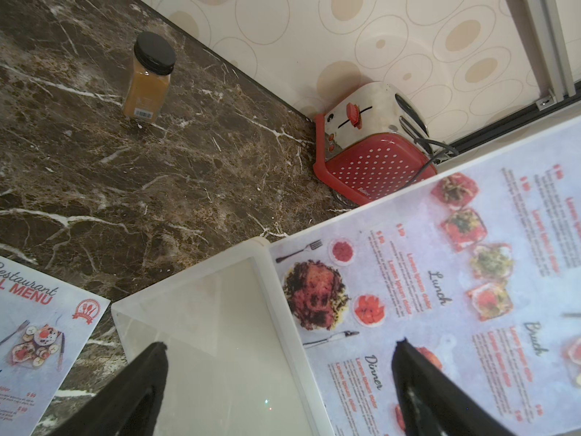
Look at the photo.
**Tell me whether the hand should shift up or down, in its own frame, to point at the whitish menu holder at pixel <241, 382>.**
down

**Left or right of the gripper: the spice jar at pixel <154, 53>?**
left

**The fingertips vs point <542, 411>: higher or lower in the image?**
higher

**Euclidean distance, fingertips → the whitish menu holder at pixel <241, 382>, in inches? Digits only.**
4.3

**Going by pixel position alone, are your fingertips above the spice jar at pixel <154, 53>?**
no

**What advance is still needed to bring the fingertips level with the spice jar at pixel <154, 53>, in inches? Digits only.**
10.3

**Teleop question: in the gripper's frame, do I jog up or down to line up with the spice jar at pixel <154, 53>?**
up

